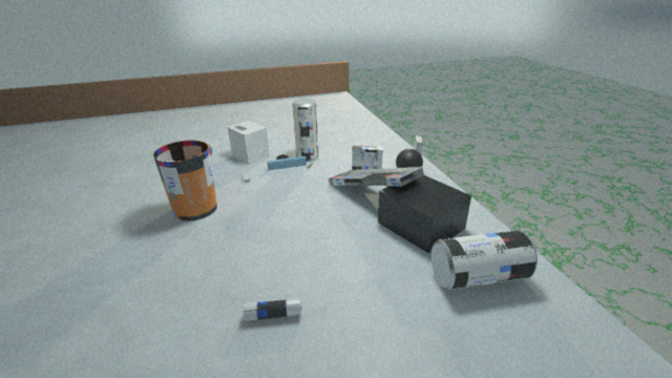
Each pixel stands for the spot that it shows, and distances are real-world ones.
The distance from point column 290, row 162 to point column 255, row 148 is 3.5 in.
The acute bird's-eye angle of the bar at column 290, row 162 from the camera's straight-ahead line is 75 degrees.
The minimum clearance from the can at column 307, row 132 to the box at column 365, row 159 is 3.5 in.
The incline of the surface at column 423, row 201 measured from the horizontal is 0 degrees.
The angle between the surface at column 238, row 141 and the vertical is 0 degrees.
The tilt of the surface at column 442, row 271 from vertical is 0 degrees.
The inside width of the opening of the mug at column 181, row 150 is 3.4 in.
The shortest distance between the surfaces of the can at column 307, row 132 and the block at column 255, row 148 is 2.5 in.
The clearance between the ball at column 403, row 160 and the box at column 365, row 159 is 1.1 in.
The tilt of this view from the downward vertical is 60 degrees.
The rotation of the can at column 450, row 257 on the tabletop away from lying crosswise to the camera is 10 degrees.
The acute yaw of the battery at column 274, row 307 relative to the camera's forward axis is 84 degrees.
